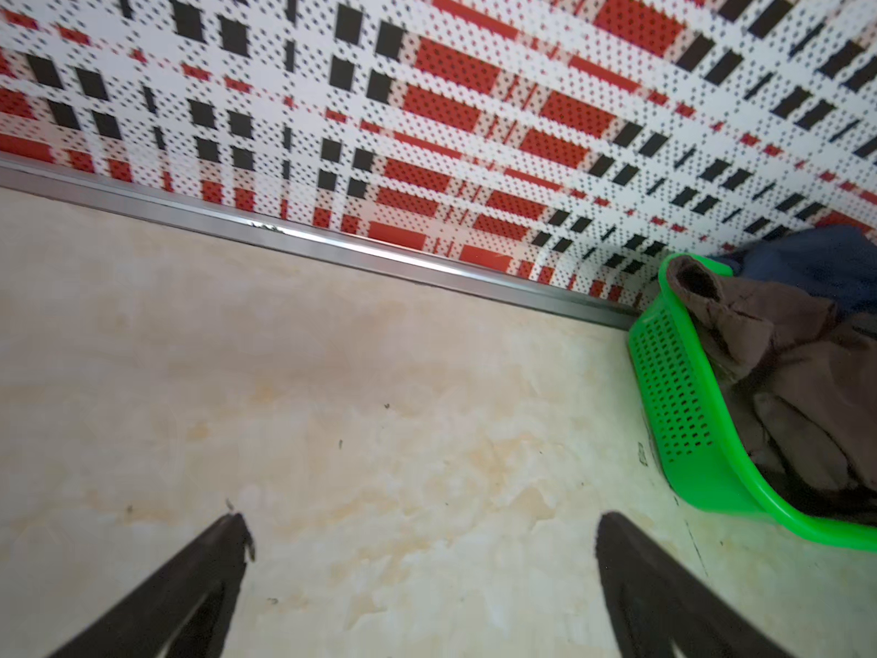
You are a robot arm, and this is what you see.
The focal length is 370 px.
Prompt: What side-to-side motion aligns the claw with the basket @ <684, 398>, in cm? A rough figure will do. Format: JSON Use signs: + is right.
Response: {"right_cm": 24}

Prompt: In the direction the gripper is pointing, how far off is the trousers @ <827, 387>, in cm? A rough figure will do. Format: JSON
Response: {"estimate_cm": 22}

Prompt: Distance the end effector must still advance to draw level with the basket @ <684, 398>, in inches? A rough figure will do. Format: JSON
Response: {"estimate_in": 8}

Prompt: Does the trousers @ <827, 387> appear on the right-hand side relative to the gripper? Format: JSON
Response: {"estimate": true}

